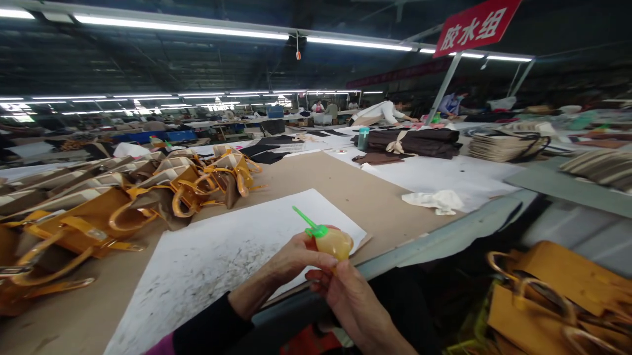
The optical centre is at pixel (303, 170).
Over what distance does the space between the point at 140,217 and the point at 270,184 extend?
438 millimetres

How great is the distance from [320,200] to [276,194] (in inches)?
7.56

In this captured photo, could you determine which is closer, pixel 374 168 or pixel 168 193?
pixel 168 193

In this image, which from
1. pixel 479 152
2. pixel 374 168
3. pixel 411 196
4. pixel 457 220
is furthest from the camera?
pixel 479 152

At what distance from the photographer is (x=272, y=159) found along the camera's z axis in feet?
3.45

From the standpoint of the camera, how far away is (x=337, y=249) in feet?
0.79

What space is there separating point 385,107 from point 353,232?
7.611 ft

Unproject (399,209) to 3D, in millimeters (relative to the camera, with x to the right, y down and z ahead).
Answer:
(313, 168, 502)

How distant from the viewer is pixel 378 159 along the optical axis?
0.96 m

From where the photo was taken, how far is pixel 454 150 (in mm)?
971

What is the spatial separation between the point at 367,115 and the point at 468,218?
214.2 centimetres

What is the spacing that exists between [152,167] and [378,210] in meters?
0.94

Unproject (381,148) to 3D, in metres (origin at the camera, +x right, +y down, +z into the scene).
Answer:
(0.577, -0.228, 1.130)

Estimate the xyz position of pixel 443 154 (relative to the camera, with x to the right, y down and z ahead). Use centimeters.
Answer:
(88.9, -14.6, 97.2)

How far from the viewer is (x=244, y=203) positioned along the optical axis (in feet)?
1.95

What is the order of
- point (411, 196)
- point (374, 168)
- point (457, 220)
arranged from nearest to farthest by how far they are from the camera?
point (457, 220) → point (411, 196) → point (374, 168)

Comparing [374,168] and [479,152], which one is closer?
[374,168]

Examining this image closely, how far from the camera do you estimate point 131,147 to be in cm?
122.1

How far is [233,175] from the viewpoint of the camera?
1.844ft

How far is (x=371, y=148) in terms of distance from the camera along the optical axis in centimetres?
116.7

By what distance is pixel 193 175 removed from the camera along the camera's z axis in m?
0.58

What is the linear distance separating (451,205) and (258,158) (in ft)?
3.42

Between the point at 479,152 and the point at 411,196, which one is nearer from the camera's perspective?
the point at 411,196
